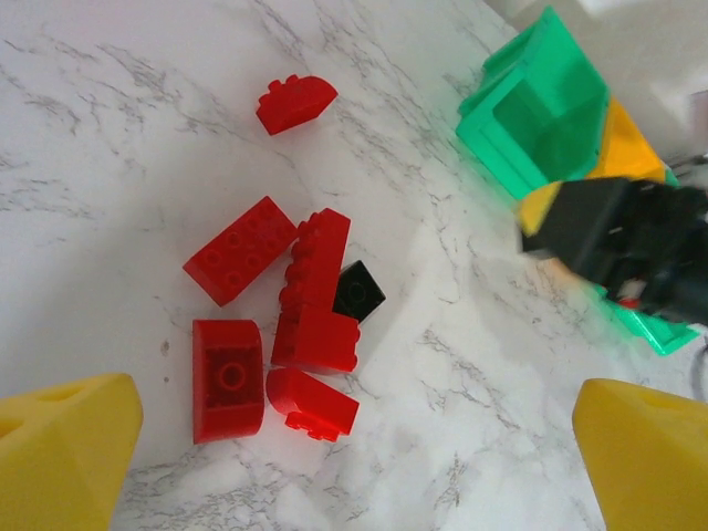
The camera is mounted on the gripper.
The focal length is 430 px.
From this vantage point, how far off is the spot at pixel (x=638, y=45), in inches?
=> roughly 23.3 in
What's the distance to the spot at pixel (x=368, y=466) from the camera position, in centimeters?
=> roughly 27.4 cm
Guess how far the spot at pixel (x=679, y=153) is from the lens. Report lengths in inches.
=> roughly 30.4 in
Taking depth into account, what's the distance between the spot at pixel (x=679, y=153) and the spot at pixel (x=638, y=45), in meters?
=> roughly 0.284 m
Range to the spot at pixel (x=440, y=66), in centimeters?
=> roughly 44.0 cm
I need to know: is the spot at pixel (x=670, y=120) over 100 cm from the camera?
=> nope
